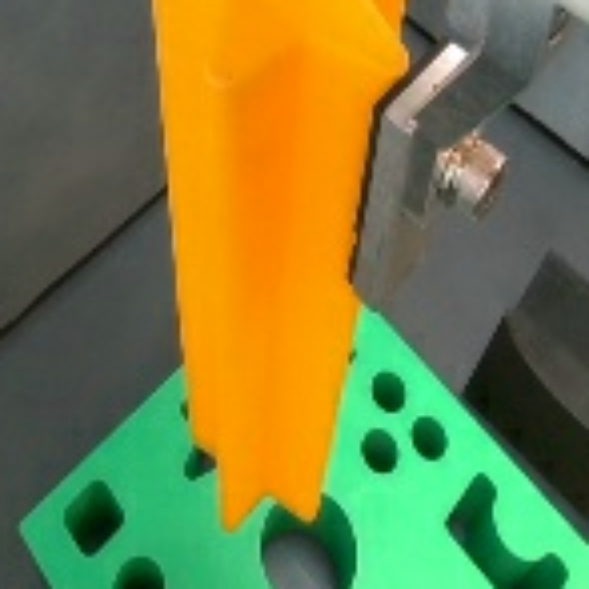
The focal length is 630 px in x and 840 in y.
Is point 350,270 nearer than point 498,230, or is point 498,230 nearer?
point 350,270

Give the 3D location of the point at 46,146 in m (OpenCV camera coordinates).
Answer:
(-0.175, -0.079, 0.432)

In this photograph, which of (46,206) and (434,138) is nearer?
(434,138)

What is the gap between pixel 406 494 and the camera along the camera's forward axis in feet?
1.186

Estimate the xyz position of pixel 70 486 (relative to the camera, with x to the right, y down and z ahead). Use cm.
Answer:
(-12.3, 7.9, 33.6)

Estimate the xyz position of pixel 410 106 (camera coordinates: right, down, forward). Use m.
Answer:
(0.020, -0.024, 0.109)

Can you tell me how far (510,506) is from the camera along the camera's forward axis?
0.367 meters

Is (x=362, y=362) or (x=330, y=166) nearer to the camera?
(x=330, y=166)

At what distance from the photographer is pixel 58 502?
1.086ft

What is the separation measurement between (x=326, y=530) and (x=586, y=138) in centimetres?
38.3

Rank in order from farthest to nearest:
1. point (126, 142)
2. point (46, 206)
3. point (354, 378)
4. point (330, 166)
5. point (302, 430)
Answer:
point (126, 142), point (46, 206), point (354, 378), point (302, 430), point (330, 166)

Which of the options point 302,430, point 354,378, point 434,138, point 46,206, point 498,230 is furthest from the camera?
point 498,230

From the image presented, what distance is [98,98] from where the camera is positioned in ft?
1.491

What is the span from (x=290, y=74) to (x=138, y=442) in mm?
269

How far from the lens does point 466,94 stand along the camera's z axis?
10.6 cm

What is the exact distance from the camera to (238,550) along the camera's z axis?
1.094 ft

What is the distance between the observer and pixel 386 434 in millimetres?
379

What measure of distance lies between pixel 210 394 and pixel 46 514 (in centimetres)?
18.1

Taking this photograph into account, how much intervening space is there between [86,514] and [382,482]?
6.73 inches

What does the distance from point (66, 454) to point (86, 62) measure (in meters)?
0.211

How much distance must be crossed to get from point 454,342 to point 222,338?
353mm

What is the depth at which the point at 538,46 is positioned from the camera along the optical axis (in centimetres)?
9.6

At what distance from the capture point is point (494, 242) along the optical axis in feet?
1.726
